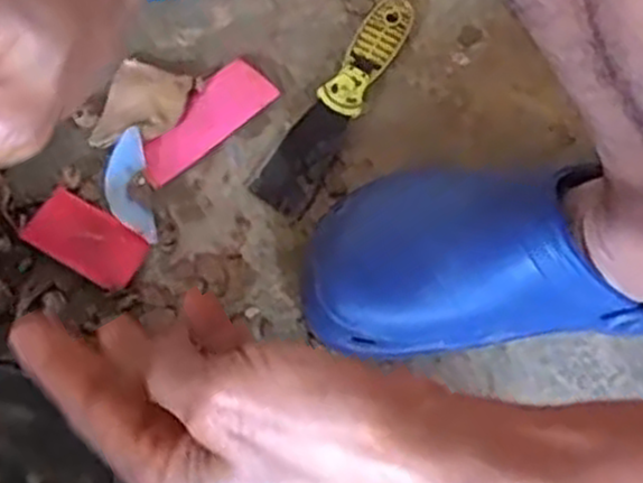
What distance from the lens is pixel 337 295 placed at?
48.4cm

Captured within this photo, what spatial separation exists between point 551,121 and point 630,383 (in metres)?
0.179

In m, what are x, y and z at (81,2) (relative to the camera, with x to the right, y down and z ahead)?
(-0.071, -0.070, 0.238)

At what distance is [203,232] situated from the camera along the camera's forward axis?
1.724ft

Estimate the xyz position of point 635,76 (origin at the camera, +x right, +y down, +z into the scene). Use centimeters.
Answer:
(9.0, -4.8, 25.3)

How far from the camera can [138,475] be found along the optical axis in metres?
0.294

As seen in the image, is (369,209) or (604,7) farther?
(369,209)

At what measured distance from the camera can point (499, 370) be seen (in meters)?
0.528

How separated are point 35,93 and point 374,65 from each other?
38.7cm

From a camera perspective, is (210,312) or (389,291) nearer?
(210,312)

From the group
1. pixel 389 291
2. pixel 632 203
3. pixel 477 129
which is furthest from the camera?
pixel 477 129

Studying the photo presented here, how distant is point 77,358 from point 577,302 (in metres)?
0.285

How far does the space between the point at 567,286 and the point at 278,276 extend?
0.162m

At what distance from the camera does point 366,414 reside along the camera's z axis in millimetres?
273

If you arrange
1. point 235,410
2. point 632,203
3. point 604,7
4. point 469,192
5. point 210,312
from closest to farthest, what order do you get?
point 604,7 → point 235,410 → point 210,312 → point 632,203 → point 469,192

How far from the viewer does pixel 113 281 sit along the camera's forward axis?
0.499 metres

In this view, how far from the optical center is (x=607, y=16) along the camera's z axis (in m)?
0.242

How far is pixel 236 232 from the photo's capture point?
0.531 m

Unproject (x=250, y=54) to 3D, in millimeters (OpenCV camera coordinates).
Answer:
(-51, -133, 591)

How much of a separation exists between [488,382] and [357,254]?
0.107 metres

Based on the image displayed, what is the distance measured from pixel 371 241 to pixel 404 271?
0.091ft

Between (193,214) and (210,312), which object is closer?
(210,312)

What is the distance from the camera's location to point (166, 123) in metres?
0.543
